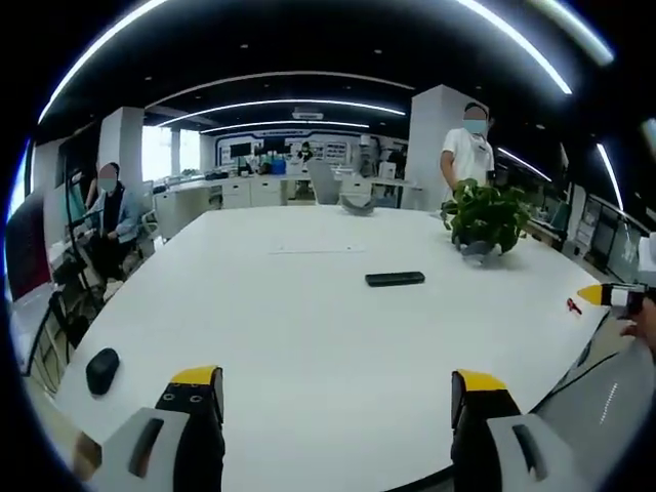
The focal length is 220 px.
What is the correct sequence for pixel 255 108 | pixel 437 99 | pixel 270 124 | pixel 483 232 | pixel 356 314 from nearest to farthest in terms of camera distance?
pixel 356 314, pixel 483 232, pixel 437 99, pixel 255 108, pixel 270 124

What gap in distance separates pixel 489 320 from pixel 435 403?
0.835ft

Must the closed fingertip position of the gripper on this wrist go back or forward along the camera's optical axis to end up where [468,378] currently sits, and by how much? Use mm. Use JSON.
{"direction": "back", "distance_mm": 39}

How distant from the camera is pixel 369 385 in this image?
0.26 m

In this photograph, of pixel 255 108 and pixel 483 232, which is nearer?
pixel 483 232

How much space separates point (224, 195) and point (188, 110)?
326.8 cm

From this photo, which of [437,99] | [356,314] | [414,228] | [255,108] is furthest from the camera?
[255,108]

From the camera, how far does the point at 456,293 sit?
46.3 cm

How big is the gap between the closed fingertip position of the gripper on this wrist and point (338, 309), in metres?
0.28

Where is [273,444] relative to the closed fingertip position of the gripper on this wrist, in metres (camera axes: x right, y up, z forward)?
(-0.071, -0.150, 0.045)

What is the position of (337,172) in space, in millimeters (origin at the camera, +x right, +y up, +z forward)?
(-24, 1261, 2839)

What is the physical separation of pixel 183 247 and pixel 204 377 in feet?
2.31

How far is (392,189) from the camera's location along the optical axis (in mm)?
3213

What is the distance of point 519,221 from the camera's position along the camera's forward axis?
23.33 inches

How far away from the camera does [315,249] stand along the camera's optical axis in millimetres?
629

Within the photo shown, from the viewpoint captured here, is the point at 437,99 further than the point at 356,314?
Yes

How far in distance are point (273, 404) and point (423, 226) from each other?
93.5cm

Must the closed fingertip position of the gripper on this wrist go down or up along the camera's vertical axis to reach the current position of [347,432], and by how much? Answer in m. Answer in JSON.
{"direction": "down", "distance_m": 0.143}

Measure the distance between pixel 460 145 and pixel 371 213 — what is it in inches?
37.60

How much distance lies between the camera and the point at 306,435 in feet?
0.61

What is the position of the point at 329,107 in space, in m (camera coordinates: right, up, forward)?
(-0.225, 3.551, 3.997)

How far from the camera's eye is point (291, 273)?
507mm

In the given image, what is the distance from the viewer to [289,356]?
0.964 feet

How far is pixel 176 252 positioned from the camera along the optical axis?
0.56 meters

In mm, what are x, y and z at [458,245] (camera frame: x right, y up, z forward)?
(439, 66, 712)

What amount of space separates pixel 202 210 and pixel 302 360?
317.0cm

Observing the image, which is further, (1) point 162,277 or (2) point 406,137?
(2) point 406,137
